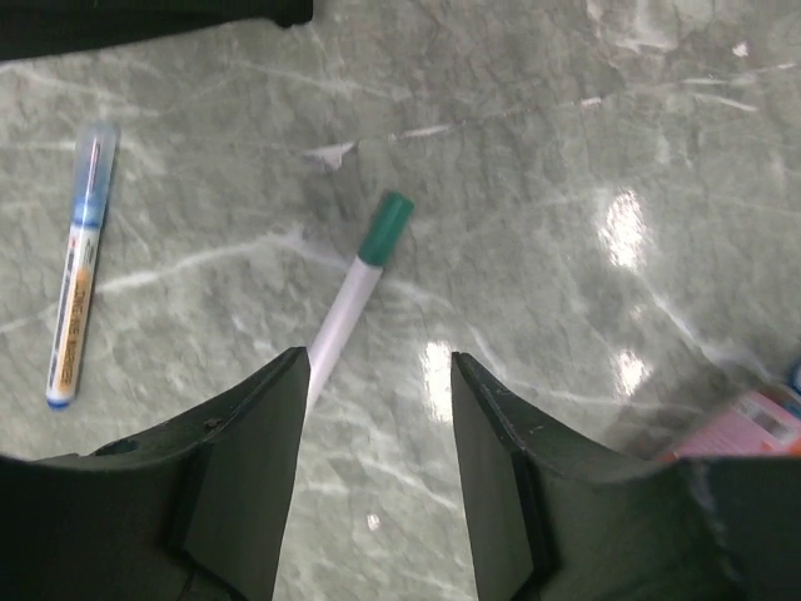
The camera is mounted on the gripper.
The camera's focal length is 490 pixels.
Measure longest side of the blue cap at 93,175.
1.7 in

Tell me the distance between the green cap at 386,229 and the blue cap at 93,175.
5.1 in

Work out how far the green cap at 386,229 is from the camera's viewpoint.
7.8 in

What is the depth value of the loose pink marker at 739,426?
7.1 in

how wide would u say the blue cap at 93,175 is
0.6 in

